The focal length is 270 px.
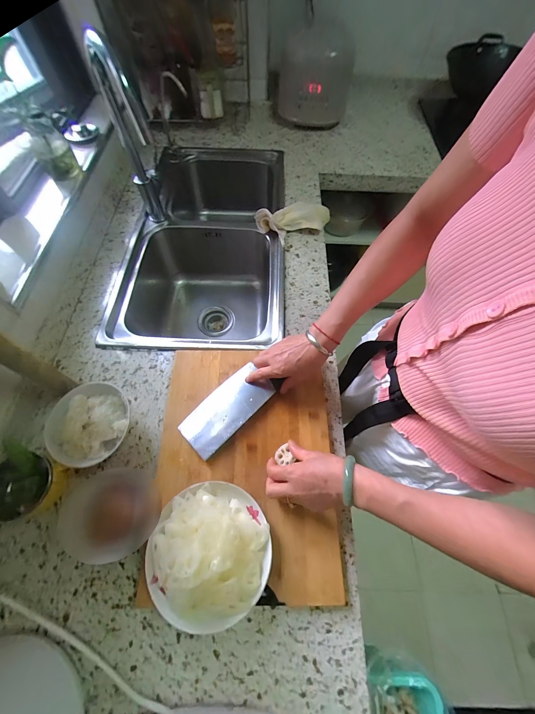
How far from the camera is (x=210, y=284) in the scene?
888 millimetres

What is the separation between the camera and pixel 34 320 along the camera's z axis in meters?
0.51

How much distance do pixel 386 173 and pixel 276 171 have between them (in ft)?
1.18

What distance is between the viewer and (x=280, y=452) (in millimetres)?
451

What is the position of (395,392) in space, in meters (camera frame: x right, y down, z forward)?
(0.178, 0.049, 0.369)

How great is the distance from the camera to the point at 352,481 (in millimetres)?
352

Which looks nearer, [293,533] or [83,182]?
[293,533]

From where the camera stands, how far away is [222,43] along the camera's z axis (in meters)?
0.74

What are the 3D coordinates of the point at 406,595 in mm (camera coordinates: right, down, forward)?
(534, 914, 1020)

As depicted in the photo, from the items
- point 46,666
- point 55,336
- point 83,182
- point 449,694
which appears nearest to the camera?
point 46,666

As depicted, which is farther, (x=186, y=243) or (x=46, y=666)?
(x=186, y=243)

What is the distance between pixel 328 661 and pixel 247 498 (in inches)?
9.26

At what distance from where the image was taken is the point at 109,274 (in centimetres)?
64.2

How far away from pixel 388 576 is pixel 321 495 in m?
1.06

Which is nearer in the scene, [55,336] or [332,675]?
[332,675]

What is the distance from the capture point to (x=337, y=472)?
1.199 ft

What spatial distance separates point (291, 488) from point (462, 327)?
290mm

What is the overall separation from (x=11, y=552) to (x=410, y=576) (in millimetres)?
1295

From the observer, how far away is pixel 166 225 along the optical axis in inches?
28.82

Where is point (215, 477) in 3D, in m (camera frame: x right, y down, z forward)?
(-0.085, 0.198, 0.436)

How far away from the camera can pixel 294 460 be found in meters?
0.44

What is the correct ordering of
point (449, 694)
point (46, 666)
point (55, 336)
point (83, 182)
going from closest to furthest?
point (46, 666) < point (55, 336) < point (83, 182) < point (449, 694)

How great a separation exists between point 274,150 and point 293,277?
53.6 cm
